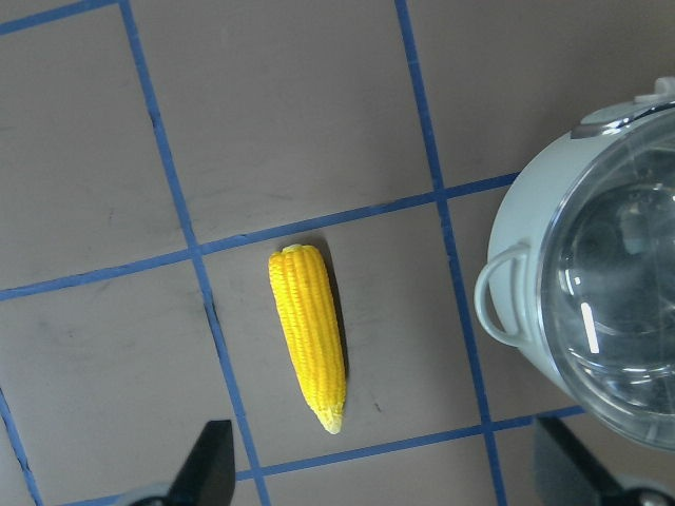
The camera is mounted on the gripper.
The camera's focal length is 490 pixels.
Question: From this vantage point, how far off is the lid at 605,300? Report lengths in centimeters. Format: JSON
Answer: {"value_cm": 42.1}

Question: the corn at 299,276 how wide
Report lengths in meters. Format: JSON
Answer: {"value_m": 0.047}

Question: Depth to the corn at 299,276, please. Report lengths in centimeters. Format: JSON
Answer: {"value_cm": 42.4}

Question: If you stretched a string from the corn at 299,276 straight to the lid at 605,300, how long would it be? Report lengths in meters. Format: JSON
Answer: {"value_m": 0.266}

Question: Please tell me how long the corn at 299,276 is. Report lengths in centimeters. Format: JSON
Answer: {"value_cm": 18.6}

